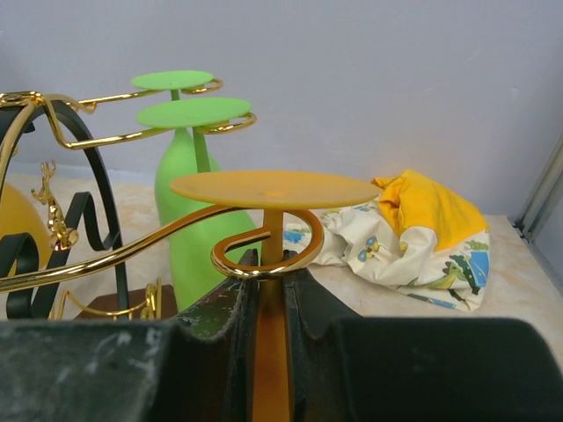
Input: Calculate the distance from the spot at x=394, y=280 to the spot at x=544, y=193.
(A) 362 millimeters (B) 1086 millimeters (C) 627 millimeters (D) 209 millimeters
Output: (A) 362 millimeters
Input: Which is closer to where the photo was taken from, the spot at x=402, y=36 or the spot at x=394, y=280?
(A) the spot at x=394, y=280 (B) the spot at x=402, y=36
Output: (A) the spot at x=394, y=280
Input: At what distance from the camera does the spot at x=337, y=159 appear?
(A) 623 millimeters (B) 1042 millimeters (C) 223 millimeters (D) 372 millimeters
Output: (A) 623 millimeters
